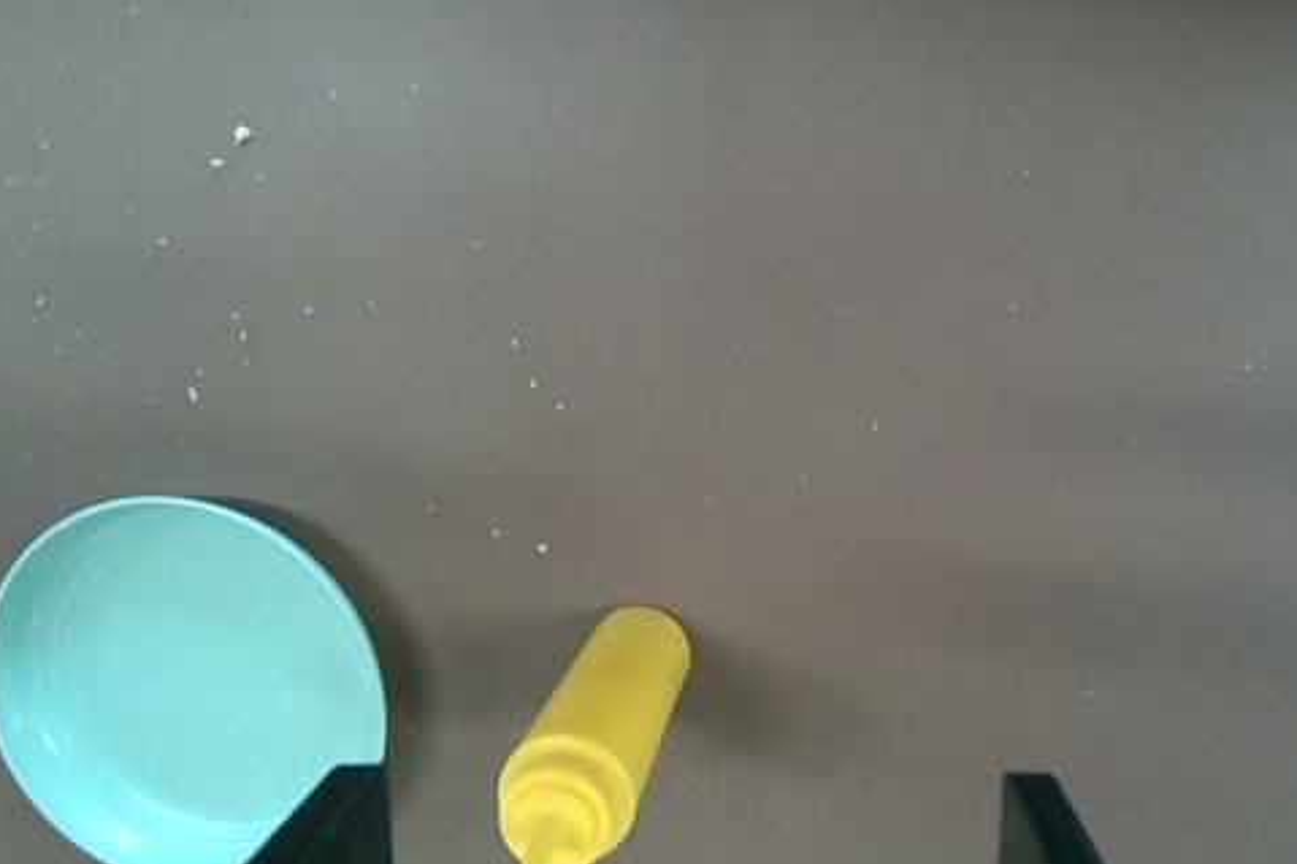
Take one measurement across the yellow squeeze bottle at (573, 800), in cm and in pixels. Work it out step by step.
Actual size ~ 4.7 cm
Edges: (498, 792), (635, 807)
Size in pixels = sqrt((635 - 498)**2 + (807 - 792)**2) = 138 px
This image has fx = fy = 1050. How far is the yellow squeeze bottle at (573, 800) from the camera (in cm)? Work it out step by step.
Depth = focal length * actual size / size in pixels = 1050 * 4.7 / 138 = 35.8 cm
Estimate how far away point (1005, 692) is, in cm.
48.1
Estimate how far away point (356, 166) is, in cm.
46.4
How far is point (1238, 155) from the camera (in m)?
0.43
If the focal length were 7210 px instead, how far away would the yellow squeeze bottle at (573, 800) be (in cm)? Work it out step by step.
Depth = focal length * actual size / size in pixels = 7210 * 4.7 / 138 = 245.6 cm
